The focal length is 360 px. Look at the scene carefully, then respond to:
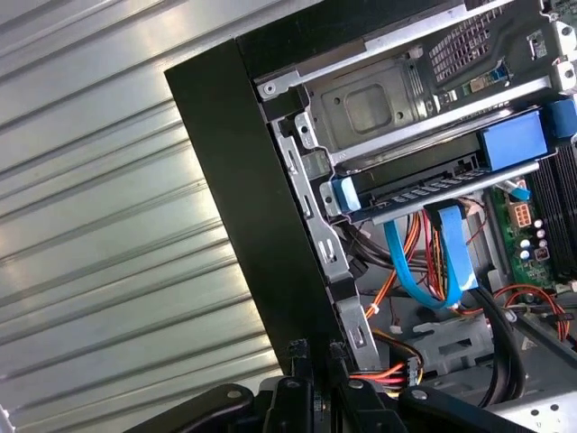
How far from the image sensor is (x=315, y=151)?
0.595 ft

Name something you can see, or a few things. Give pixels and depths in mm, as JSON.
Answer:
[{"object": "disk", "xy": [424, 188], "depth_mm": 181}]

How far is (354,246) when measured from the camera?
278 millimetres

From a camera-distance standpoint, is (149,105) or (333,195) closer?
(333,195)

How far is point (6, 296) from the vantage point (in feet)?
1.25

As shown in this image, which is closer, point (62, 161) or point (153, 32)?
point (153, 32)

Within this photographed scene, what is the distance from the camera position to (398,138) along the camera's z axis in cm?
17.8

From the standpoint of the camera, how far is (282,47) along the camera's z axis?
0.510 ft

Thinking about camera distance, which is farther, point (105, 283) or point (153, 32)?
point (105, 283)

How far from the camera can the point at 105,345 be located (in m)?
0.39

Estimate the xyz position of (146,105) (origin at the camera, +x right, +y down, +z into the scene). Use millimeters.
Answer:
(-136, -111, 340)

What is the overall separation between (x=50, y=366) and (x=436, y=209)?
44.3 cm

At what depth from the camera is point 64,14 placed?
0.33m

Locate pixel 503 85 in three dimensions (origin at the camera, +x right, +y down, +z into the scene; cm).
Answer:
(12.7, -8.0, 20.8)

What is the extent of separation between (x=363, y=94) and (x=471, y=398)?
25.7 centimetres

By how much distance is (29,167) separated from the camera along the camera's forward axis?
0.36m

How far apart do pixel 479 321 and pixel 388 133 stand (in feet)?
0.66

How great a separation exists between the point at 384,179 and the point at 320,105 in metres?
0.17
